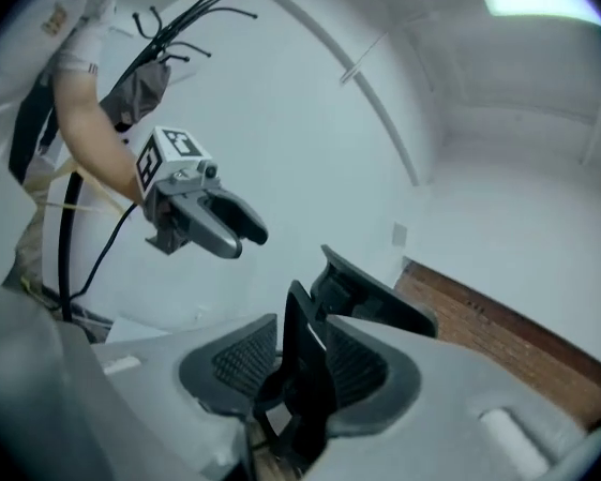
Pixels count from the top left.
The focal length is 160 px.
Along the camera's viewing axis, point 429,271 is 143.6 centimeters out.
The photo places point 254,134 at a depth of 71.7 centimeters.
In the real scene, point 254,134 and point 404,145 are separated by 130.0 centimeters, point to point.
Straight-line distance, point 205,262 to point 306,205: 68.7 centimeters.
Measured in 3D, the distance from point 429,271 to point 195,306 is 207.3 centimeters.
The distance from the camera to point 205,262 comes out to 81.3 centimeters.
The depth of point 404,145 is 117.6 centimeters.
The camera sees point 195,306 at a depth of 85.8 centimeters.
